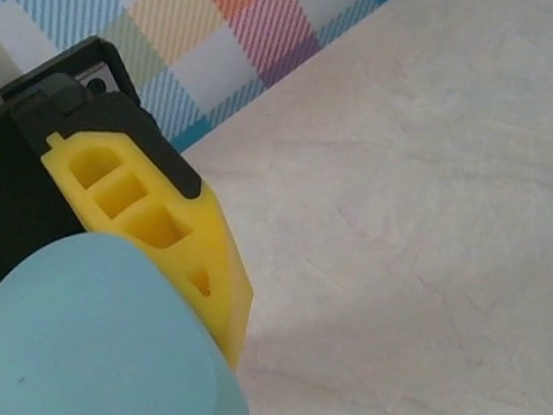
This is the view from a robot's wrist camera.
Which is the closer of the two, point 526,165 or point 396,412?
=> Of point 526,165 and point 396,412, nearest the camera position is point 396,412.
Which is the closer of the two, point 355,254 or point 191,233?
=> Of point 355,254 and point 191,233, nearest the camera position is point 191,233.
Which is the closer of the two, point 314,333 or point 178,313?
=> Of point 314,333 and point 178,313, nearest the camera position is point 178,313.
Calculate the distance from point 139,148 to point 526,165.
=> In the real scene, point 139,148 and point 526,165 are separated by 43.4 cm, point to point.
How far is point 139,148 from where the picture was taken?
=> Point 139,148 is at a depth of 12.6 cm.
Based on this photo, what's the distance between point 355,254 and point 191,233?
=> Going straight from point 355,254 to point 191,233 covers 40.9 cm.
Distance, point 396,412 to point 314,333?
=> Point 396,412 and point 314,333 are 9.6 cm apart.
